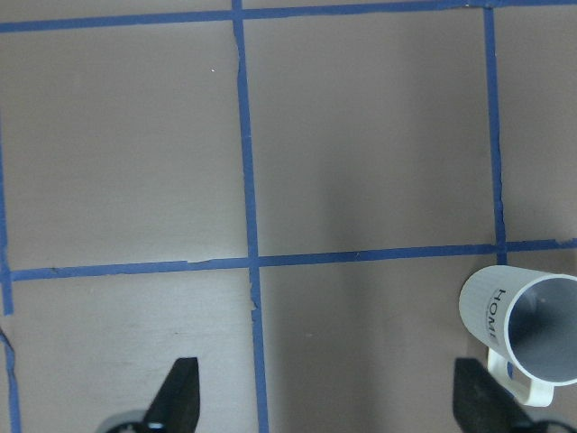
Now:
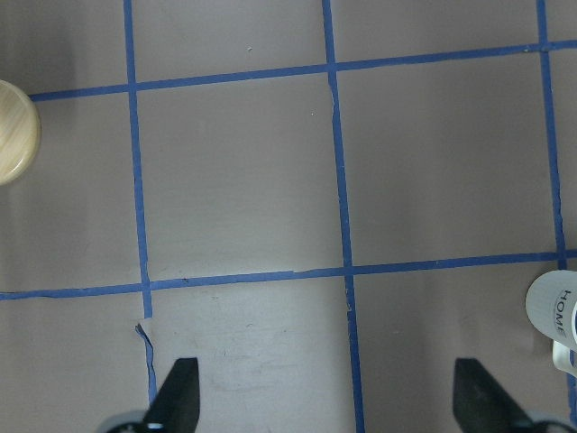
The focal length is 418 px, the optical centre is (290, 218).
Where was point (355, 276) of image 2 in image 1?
[262, 268]
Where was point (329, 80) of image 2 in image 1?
[234, 30]
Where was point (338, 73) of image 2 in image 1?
[245, 22]
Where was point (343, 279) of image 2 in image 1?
[247, 271]
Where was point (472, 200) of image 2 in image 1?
[401, 181]
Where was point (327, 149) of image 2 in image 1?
[231, 114]
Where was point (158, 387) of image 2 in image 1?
[20, 399]
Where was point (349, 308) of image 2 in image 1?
[253, 307]
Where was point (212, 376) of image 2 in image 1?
[86, 387]
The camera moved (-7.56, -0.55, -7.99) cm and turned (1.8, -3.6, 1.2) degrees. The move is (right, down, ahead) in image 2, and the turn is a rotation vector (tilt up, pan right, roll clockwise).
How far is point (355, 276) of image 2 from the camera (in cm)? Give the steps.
In image 1: (262, 268)
Lens distortion: small
Corrected for the turn = (262, 268) rotated by (-1.8, 3.6, -1.2) degrees = (289, 282)
Shift in x = 289 − 355 = -66 px
Pixels from centre = 289 − 290 = -1 px
Depth = (focal length × move right − pixels from centre × move ahead) ÷ shift = (418 × (-7.56) − (-1) × (-7.99)) ÷ (-66) = (-3160.08 − 7.99) ÷ (-66) = -3168.07 ÷ (-66) = 48.0 cm
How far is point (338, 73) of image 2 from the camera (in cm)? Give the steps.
In image 1: (245, 22)
Lens distortion: small
Corrected for the turn = (245, 22) rotated by (-1.8, 3.6, -1.2) degrees = (268, 39)
Shift in x = 268 − 338 = -70 px
Pixels from centre = 268 − 290 = -22 px
Depth = (focal length × move right − pixels from centre × move ahead) ÷ shift = (418 × (-7.56) − (-22) × (-7.99)) ÷ (-70) = (-3160.08 − 175.78) ÷ (-70) = -3335.86 ÷ (-70) = 47.7 cm
